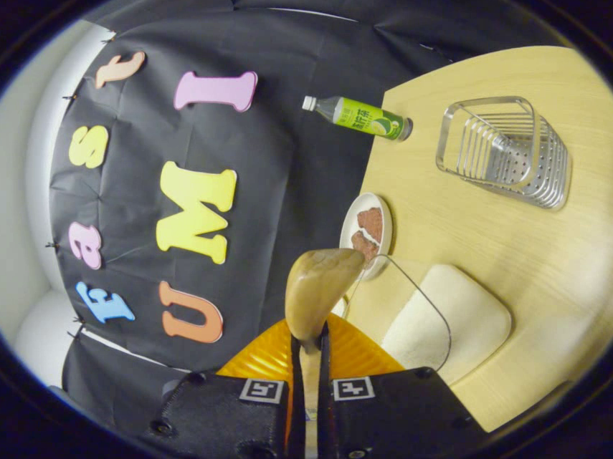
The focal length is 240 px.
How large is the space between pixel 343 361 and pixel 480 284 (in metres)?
0.211

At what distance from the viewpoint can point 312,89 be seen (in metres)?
0.612

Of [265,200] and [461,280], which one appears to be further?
[265,200]

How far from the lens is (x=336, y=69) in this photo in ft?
1.883

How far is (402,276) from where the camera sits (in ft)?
1.187

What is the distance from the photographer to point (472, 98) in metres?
0.210

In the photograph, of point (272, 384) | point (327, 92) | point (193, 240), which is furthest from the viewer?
point (193, 240)

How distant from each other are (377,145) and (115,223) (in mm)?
1027

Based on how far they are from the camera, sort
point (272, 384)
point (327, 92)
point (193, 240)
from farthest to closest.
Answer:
point (193, 240) > point (327, 92) > point (272, 384)

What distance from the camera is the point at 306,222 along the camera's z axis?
2.598ft

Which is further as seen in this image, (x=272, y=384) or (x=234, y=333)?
(x=234, y=333)

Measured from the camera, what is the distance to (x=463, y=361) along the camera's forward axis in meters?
0.164

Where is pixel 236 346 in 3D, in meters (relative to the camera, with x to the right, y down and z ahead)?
(-0.293, 0.567, 0.823)

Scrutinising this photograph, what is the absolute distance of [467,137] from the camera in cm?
24.0

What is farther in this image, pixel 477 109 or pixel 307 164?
pixel 307 164

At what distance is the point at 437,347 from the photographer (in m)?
0.205

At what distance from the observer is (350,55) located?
54.3cm

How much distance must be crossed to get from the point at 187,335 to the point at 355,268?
3.292ft

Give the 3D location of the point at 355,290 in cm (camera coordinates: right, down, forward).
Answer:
(11.7, 16.7, 52.9)

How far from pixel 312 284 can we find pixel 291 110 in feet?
2.353

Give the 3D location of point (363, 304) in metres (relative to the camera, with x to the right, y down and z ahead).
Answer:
(0.125, 0.187, 0.467)

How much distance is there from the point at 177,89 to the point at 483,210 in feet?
3.146

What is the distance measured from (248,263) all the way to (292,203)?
0.300 m
